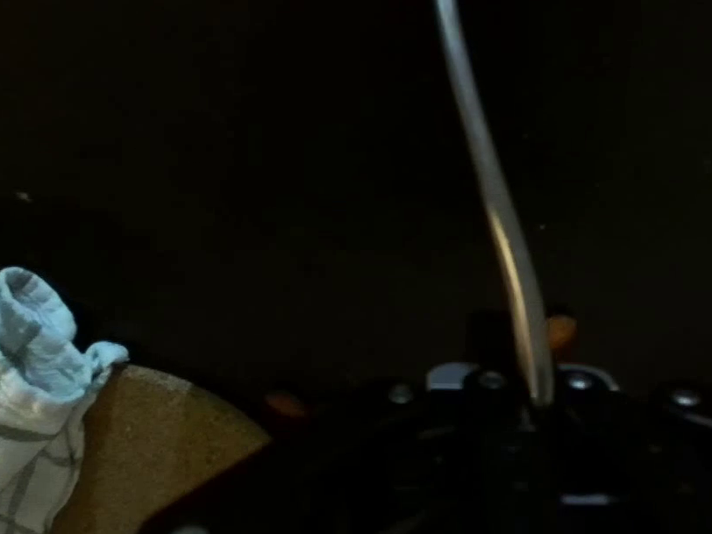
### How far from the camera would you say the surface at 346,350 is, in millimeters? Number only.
256

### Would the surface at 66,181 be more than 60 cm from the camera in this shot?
no

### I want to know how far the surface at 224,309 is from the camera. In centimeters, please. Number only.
25.5

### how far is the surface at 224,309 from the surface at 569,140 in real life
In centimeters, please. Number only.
14.3

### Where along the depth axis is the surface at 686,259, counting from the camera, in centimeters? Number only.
22.9

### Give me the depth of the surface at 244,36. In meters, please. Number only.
0.217

